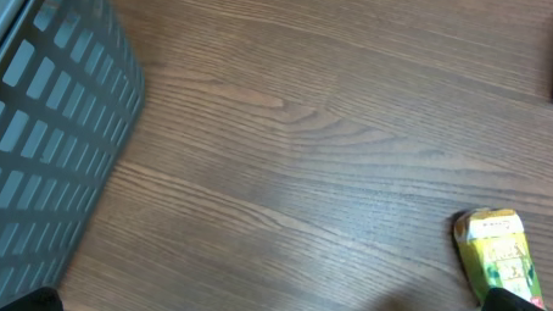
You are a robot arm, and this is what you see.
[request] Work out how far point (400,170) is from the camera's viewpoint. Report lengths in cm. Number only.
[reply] 44.1
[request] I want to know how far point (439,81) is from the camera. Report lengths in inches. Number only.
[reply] 18.2
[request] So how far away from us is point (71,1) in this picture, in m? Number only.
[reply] 0.240
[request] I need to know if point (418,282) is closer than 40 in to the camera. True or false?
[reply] true
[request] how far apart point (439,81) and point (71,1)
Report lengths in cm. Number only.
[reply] 38.2
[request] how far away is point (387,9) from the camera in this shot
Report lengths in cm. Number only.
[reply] 48.0
